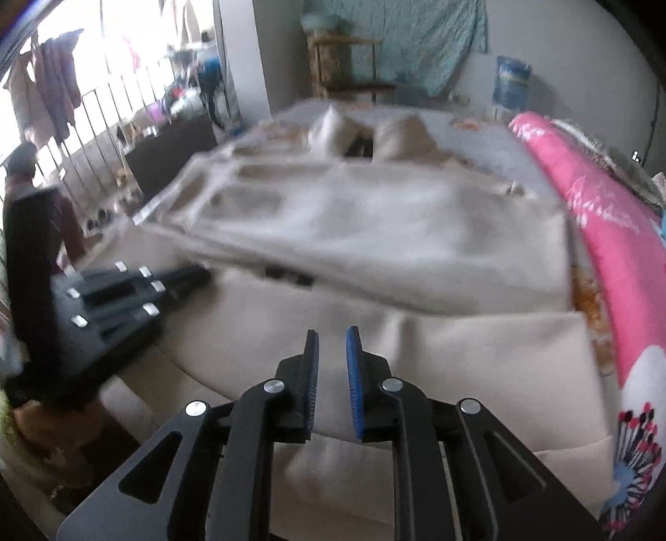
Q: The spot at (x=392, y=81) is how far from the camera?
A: Roughly 147.9 cm.
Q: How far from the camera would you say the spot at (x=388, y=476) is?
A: Roughly 9.9 cm.
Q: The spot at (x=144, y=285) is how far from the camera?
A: Roughly 15.0 cm.
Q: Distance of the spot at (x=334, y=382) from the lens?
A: Roughly 13.6 cm.
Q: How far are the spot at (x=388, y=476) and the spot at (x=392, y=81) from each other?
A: Roughly 213.5 cm.
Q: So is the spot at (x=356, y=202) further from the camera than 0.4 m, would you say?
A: No.
